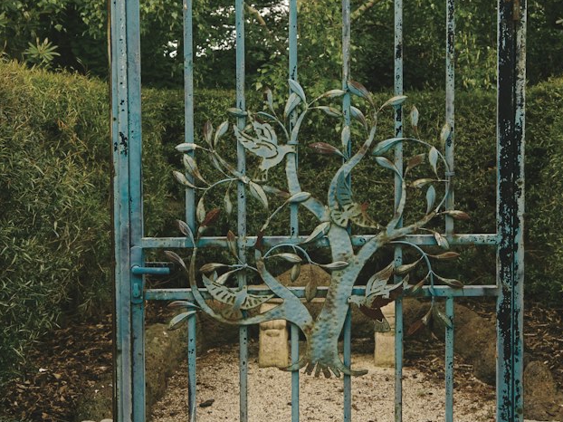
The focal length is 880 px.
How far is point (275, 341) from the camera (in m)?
6.945
